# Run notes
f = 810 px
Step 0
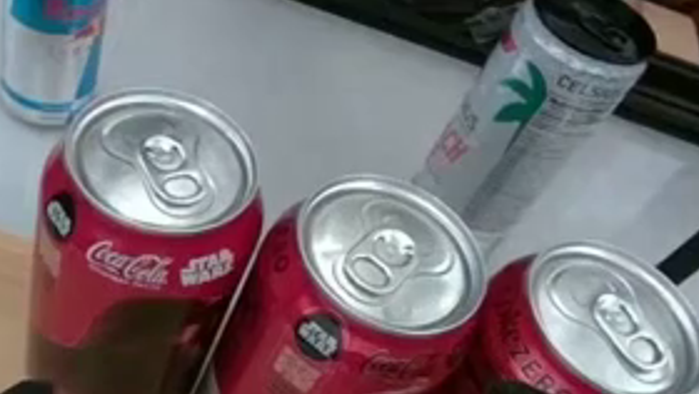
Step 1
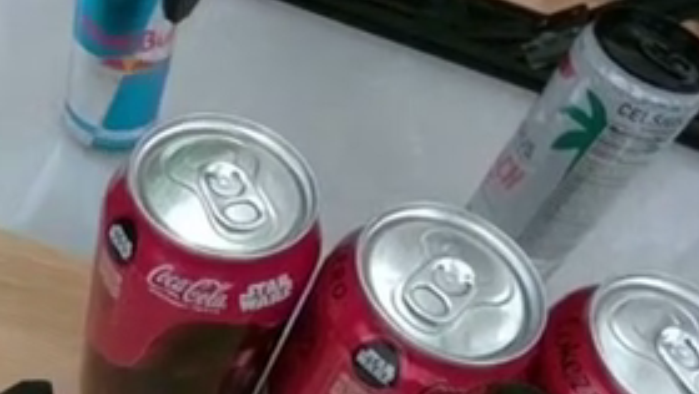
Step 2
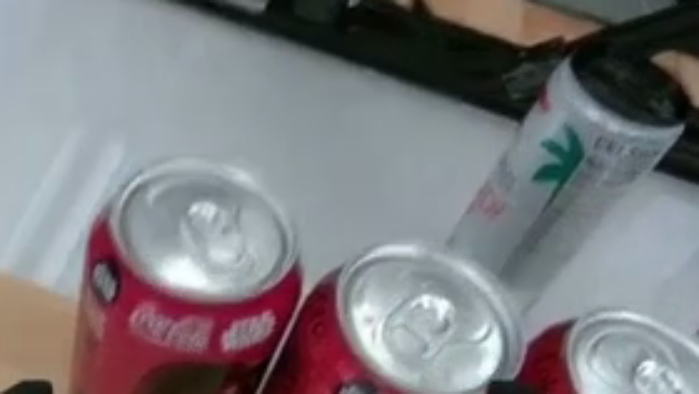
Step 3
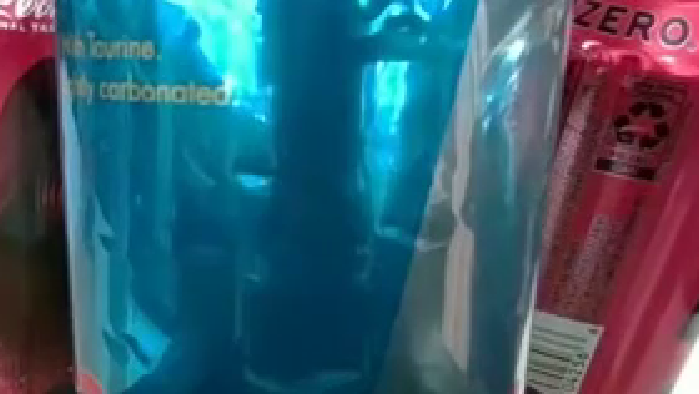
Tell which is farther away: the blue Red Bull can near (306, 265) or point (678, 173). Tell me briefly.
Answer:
Farther: point (678, 173)
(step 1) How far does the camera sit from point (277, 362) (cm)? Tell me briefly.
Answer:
Around 25.5 centimeters.
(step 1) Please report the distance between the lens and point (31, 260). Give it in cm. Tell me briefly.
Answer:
Maybe 32.6 centimeters.
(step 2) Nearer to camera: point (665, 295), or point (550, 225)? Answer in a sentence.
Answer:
Point (550, 225) is the nearer one.
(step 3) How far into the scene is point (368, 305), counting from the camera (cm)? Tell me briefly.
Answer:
7.1 centimeters from the camera.
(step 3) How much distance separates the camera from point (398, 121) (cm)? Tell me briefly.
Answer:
6.9 centimeters, roughly.
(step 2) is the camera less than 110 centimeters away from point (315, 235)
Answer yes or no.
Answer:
Yes.
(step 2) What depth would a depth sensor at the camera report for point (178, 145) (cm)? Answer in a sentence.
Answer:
Point (178, 145) sits about 48.9 centimeters away.
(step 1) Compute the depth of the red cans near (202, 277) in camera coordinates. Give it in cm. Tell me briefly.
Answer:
About 21.0 centimeters from the camera.
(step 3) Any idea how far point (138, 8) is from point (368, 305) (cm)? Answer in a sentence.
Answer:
That's roughly 3.2 centimeters.
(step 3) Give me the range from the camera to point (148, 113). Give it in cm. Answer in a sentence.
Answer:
I'd say 6.9 centimeters.
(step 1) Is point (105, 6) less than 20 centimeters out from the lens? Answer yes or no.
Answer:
No.
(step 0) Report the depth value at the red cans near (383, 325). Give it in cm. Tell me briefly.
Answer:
Maybe 20.8 centimeters.
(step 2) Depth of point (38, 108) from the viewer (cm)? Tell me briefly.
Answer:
Close to 47.4 centimeters.
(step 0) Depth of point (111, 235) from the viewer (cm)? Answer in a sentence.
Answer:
Its depth is about 20.3 centimeters.
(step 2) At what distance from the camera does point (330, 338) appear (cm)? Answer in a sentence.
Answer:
It's 21.9 centimeters away.
